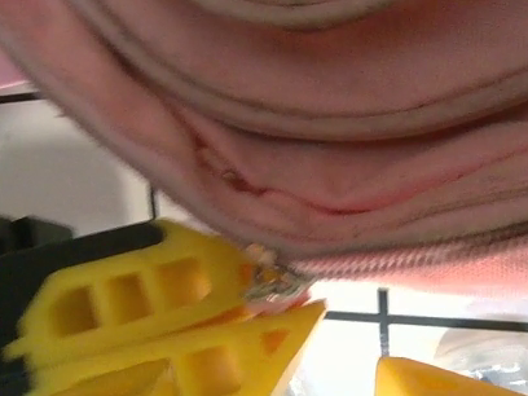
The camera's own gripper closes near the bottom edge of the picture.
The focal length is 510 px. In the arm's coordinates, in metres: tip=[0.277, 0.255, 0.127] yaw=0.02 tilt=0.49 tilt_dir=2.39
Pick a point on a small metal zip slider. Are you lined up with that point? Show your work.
Small metal zip slider: pixel (277, 285)
Going straight down, the gripper lands at: (296, 356)
Error right in the image ≈ -0.003 m
Error up in the image ≈ 0.015 m
Image right, in the arm's axes = (cos(yaw), sin(yaw)) = (cos(0.02), sin(0.02)) = (1.000, 0.020)
Image up, in the arm's axes = (-sin(yaw), cos(yaw)) = (-0.020, 1.000)
Move = error right × image right + error up × image up = -0.003 × (1.000, 0.020) + 0.015 × (-0.020, 1.000) = (-0.003, 0.015) m
Goal = tip + move = (0.277, 0.255) + (-0.003, 0.015) = (0.274, 0.270) m
Length of the move = √((-0.003)² + 0.015²) = 0.015 m
Lined up (within 0.02 m)? 0.015 < 0.02, so yes
